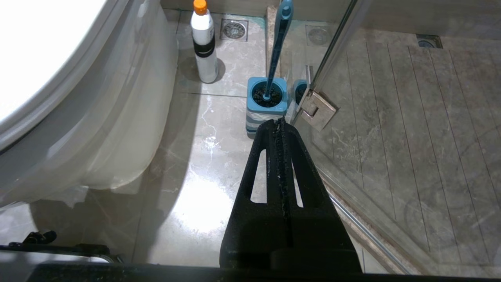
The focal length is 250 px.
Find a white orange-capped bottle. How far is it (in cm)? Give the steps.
Location: (204, 41)
Opposite edges: (193, 42), (214, 40)
Size in the image = sqrt((214 - 193)^2 + (42 - 40)^2) = 21 px
Real size: about 5.8 cm
Depth = focal length * real size / size in the image = 250 * 5.8 / 21 = 69.0 cm
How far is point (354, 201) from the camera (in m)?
0.652
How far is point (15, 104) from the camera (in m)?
0.294
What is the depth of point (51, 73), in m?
0.307
